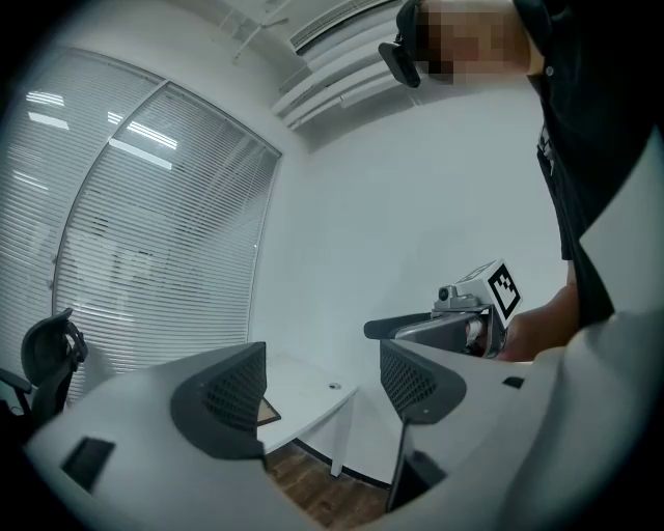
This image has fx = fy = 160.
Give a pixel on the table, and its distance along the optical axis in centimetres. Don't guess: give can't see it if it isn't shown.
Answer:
(317, 383), 74.0 centimeters
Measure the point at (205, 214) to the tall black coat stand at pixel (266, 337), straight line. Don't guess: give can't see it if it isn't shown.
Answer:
can't see it
